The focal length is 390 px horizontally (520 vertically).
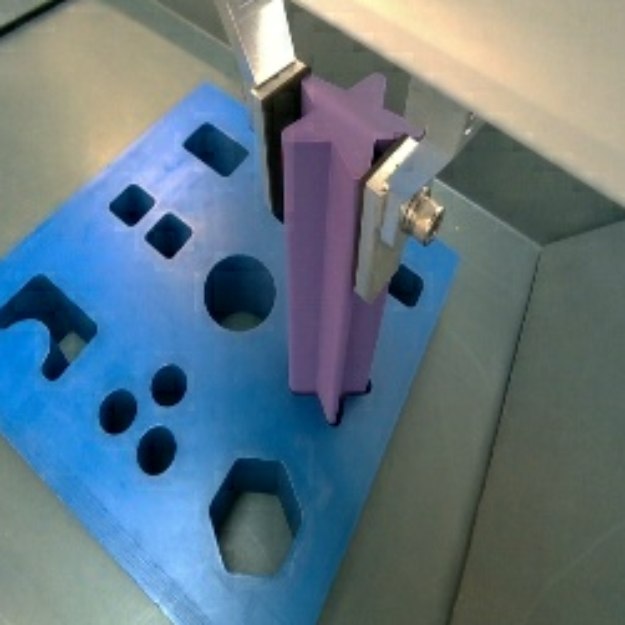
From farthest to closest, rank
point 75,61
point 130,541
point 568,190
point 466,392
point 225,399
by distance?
point 75,61
point 568,190
point 466,392
point 225,399
point 130,541

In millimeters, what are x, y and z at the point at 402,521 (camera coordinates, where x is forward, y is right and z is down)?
(234, 54, 95)

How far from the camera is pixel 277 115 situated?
0.128 meters

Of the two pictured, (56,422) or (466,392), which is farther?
(466,392)

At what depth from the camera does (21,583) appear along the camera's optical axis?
196 mm

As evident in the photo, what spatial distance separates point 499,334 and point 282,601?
0.224 m

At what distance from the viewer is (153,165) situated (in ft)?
0.861

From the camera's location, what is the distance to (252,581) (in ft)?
0.547

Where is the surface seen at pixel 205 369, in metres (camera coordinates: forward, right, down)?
(0.206, -0.057, 0.023)

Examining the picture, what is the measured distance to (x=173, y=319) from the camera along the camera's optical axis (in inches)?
8.48

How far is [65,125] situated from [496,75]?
380 mm

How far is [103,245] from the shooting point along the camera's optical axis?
9.07 inches

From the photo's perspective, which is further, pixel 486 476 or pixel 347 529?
pixel 486 476

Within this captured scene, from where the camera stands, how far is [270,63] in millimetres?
123

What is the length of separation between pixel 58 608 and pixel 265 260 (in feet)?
0.578

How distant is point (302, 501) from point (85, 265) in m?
0.160

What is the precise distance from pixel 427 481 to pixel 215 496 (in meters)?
0.136

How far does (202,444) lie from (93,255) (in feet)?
0.370

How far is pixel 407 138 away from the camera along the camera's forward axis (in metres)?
0.107

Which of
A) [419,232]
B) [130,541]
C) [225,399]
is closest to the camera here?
[419,232]

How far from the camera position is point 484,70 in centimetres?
7.3

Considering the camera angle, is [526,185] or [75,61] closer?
[526,185]

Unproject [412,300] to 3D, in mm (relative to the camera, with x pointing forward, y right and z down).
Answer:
(262, 67, -6)
